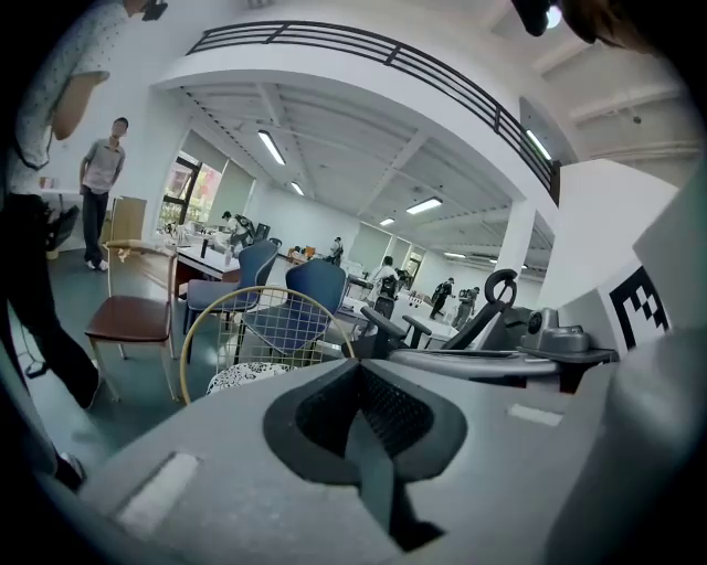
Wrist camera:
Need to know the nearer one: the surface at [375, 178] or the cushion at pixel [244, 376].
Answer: the cushion at pixel [244, 376]
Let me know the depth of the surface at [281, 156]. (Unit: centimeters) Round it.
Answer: 261 centimeters
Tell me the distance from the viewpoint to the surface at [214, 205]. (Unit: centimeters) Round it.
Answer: 345 centimeters
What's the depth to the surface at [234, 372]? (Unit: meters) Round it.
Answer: 0.39 meters
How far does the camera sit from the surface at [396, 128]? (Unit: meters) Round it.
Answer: 1.53 meters
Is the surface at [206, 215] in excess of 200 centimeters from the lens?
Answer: yes
